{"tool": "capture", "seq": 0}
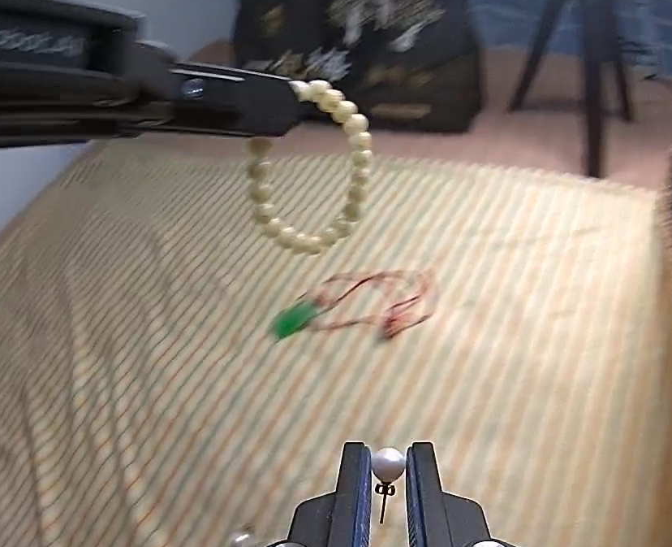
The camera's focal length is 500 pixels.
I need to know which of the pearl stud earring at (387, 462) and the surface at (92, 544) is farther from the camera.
The surface at (92, 544).

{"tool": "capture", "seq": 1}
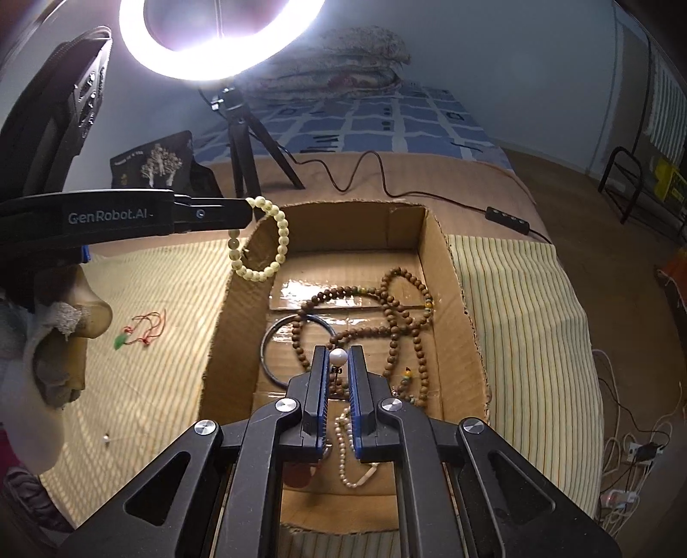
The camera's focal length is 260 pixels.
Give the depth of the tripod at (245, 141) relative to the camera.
287 millimetres.

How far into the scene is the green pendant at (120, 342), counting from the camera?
249 millimetres.

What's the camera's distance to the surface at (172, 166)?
328 millimetres.

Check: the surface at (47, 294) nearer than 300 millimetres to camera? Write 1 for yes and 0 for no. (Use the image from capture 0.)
0

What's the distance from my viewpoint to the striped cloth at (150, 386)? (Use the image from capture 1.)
213 millimetres.

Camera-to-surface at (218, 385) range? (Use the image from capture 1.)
166 millimetres.

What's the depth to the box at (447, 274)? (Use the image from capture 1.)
205 millimetres.

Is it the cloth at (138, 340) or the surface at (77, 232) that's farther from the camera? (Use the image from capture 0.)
The surface at (77, 232).

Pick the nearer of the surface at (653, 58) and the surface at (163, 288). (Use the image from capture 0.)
The surface at (163, 288).

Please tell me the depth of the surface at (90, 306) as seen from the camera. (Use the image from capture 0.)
347 millimetres.

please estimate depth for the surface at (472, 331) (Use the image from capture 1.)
160 millimetres.

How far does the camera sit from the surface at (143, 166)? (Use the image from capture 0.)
479 millimetres.

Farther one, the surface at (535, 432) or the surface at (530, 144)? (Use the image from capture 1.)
The surface at (530, 144).

